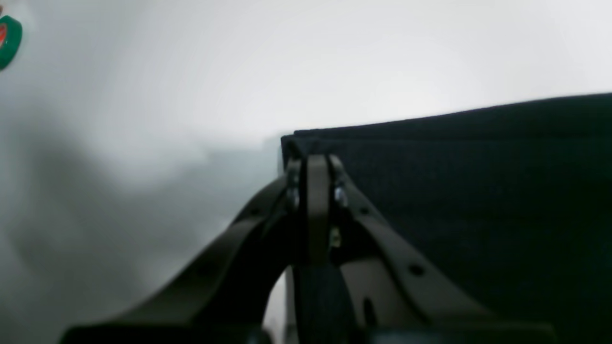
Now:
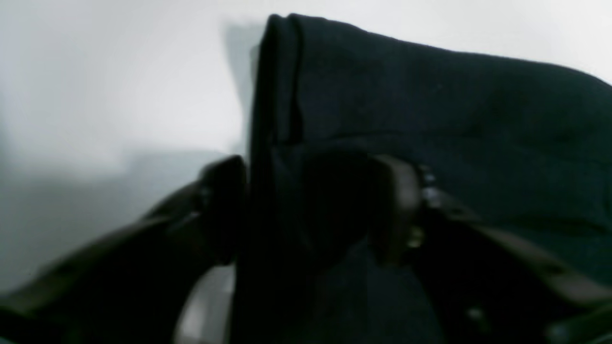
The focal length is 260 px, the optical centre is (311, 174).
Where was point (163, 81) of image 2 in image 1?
[294, 83]
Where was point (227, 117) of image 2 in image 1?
[335, 96]
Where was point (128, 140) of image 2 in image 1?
[282, 121]
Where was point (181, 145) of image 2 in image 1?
[311, 119]
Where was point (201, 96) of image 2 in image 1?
[317, 86]
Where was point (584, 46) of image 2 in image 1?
out of view
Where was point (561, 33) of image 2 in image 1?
out of view
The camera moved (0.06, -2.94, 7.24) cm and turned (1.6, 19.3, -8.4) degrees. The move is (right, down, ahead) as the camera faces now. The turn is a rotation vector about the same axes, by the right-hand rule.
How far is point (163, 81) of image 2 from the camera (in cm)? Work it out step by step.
In image 1: (294, 83)
Lens distortion: small
Corrected for the turn = (294, 83) rotated by (-1.6, -19.3, 8.4) degrees = (216, 76)
Parallax in x = 216 - 163 = 53 px
Pixels from centre = 216 - 311 = -95 px
Depth = (focal length * move right - pixels from centre * move ahead) / parallax = (260 * 0.06 - (-95) * 7.24) / 53 = (15.6 - (-687.8)) / 53 = 703.4 / 53 = 13.3 cm
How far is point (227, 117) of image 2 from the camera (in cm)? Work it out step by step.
In image 1: (335, 96)
Lens distortion: small
Corrected for the turn = (335, 96) rotated by (-1.6, -19.3, 8.4) degrees = (257, 100)
Parallax in x = 257 - 227 = 30 px
Pixels from centre = 257 - 311 = -54 px
Depth = (focal length * move right - pixels from centre * move ahead) / parallax = (260 * 0.06 - (-54) * 7.24) / 30 = (15.6 - (-390.96)) / 30 = 406.56 / 30 = 13.6 cm
